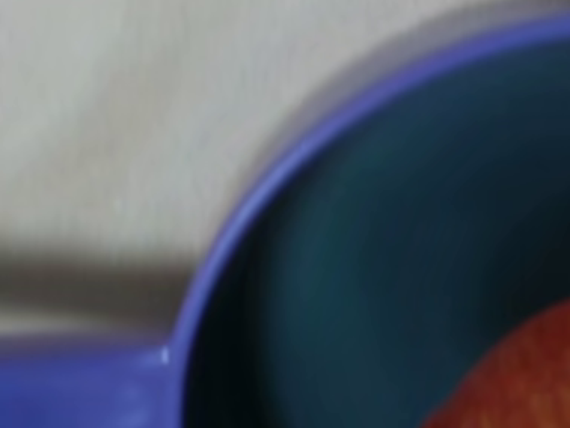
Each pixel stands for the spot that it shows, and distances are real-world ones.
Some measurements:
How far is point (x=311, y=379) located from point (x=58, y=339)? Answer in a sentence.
They're about 5.7 centimetres apart.

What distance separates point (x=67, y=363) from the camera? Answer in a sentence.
It's 15.1 centimetres away.

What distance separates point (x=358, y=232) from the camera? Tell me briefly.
Maybe 17.8 centimetres.

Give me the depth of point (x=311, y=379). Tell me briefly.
Maybe 18.8 centimetres.

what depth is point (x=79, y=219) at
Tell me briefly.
Close to 17.9 centimetres.

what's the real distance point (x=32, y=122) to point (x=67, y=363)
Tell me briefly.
4.8 centimetres

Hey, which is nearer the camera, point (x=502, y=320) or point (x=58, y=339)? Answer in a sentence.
That's point (x=58, y=339).

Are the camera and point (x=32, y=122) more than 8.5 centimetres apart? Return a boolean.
True

